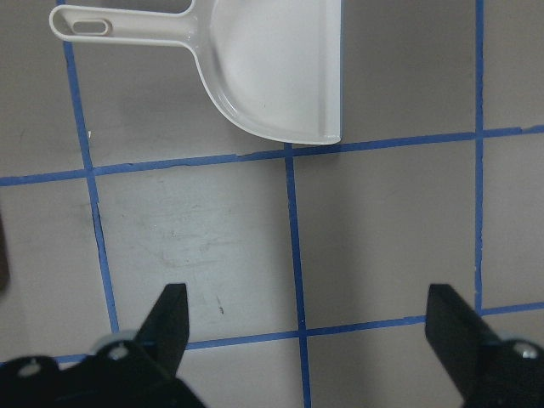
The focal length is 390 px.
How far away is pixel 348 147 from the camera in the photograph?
487mm

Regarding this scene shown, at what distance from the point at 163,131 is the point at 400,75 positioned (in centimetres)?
30.0

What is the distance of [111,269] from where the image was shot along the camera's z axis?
48.3cm

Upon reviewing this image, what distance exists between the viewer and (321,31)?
447 millimetres

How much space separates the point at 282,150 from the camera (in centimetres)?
48.3

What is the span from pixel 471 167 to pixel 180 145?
0.366 m

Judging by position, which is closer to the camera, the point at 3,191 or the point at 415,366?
the point at 3,191

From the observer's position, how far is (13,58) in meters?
0.459

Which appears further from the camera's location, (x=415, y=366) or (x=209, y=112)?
(x=415, y=366)

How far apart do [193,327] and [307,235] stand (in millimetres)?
184

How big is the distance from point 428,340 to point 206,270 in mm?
378

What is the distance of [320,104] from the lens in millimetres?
459

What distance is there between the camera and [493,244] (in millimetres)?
509

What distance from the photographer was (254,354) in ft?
1.642

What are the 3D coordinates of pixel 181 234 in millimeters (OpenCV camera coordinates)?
(-117, 39, 488)

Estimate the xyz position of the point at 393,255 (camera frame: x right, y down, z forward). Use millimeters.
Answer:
(150, 67, 503)

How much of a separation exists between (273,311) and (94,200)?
0.850 ft

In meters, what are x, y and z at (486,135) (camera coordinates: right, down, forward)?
(0.267, -0.086, 0.497)

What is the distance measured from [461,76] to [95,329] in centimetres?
55.5

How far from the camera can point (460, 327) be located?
118mm
